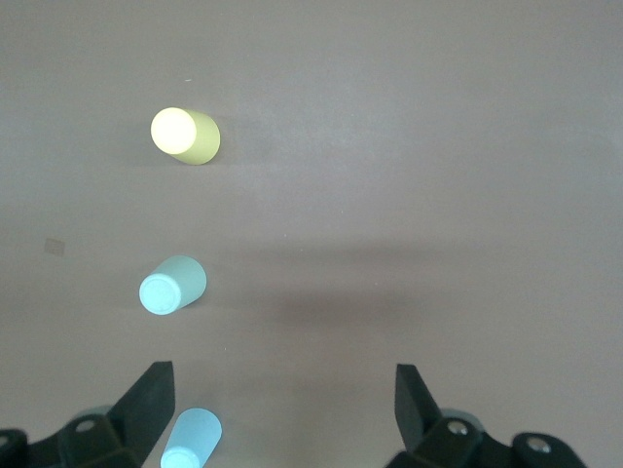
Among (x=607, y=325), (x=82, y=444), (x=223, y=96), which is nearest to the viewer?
(x=82, y=444)

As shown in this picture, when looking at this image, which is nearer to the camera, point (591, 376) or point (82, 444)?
point (82, 444)

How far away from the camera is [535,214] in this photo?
0.552 meters

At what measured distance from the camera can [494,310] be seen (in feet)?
1.879

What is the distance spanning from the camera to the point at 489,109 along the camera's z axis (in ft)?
1.752

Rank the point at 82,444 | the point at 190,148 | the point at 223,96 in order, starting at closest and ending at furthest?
the point at 82,444, the point at 190,148, the point at 223,96

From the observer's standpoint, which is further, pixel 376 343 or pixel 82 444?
pixel 376 343

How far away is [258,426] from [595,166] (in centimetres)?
64.8

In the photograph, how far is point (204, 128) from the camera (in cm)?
49.6

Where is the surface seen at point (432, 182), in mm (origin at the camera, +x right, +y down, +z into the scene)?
(173, -77, 549)

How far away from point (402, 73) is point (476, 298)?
0.349m

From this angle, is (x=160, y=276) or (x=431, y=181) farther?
(x=431, y=181)

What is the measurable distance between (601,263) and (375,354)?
1.201 feet

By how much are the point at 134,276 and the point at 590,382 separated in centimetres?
72.8

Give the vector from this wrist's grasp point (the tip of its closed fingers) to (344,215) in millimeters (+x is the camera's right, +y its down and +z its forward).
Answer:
(55, -89, 394)

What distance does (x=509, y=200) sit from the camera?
55.0cm

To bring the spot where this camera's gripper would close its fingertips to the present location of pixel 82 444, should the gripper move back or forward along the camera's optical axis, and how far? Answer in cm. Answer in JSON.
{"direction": "back", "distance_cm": 6.5}

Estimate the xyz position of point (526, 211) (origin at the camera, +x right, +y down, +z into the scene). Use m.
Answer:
(0.313, -0.036, 0.552)

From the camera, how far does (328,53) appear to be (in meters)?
0.527

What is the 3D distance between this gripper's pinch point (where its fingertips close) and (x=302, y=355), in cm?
44.2

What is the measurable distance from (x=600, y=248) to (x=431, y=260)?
252mm

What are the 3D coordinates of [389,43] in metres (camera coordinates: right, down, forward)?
(0.106, -0.269, 0.524)

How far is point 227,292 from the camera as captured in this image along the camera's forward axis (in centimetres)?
57.6

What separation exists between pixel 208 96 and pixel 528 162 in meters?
0.471

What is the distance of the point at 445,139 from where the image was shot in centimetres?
54.1

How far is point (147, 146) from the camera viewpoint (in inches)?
21.63

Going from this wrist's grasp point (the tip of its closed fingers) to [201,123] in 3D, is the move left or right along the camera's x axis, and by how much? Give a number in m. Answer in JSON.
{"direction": "left", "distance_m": 0.135}
